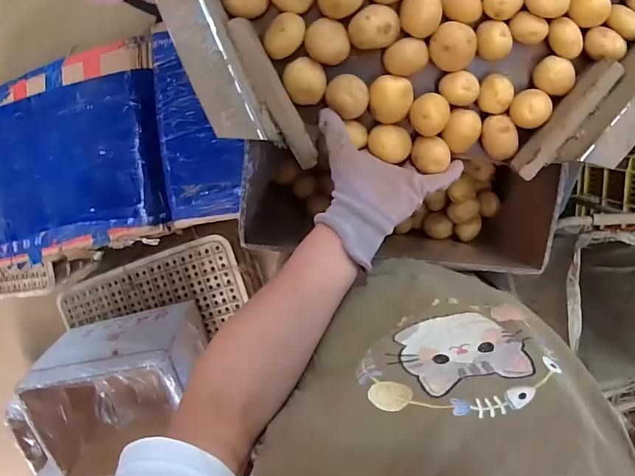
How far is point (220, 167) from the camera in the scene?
82.1 cm

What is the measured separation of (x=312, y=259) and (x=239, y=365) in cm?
10.7

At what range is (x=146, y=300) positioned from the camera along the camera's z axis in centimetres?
107.6

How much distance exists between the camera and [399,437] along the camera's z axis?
22.5cm

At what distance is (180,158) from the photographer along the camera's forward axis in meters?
0.84

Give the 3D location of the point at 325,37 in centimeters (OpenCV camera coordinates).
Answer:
(-0.1, -19.3, 41.1)

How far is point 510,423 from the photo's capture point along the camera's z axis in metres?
0.22

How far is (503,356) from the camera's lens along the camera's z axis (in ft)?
0.89

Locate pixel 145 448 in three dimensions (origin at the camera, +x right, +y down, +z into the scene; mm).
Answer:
(-110, 120, 241)

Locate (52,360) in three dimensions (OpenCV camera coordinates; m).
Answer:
(-0.582, 0.231, 0.833)

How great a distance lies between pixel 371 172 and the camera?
1.389 feet

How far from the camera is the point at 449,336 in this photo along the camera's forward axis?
0.999 ft

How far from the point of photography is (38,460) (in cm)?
118.4
